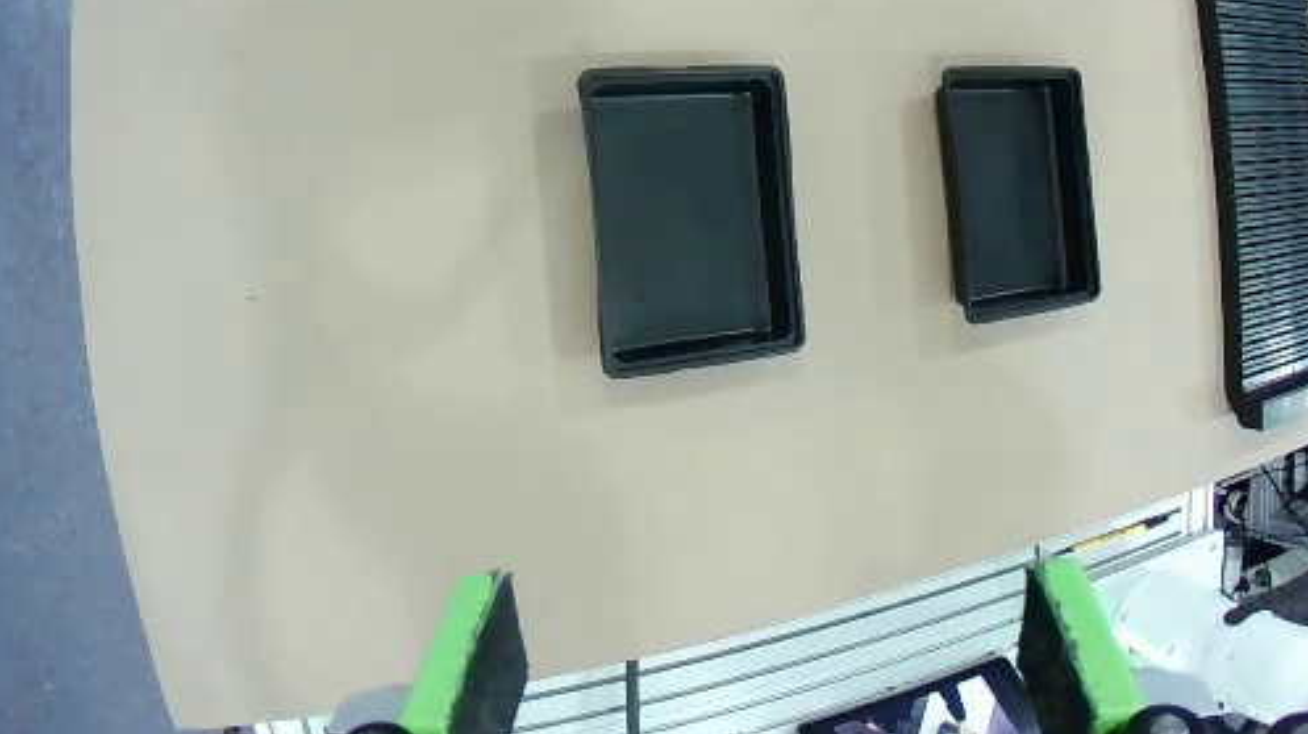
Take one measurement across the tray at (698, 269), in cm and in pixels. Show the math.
Real span ≈ 18.9 cm
Edge pixels: (680, 71), (704, 364)
Span in the image = √((704 - 680)² + (364 - 71)²) = 294 px
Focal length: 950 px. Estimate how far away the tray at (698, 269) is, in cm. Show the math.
Depth = focal length · real span / span in the image = 950 · 18.9 / 294 = 61.1 cm
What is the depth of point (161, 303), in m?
0.48
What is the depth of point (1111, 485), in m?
0.80
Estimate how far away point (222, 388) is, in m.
0.50
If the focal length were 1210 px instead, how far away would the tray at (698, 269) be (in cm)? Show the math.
Depth = focal length · real span / span in the image = 1210 · 18.9 / 294 = 77.8 cm
